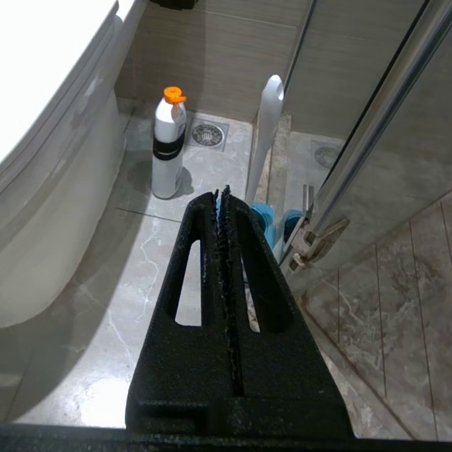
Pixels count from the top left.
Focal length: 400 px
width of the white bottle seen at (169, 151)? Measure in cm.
5.7 centimeters.
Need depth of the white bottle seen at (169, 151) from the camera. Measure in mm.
688 millimeters.
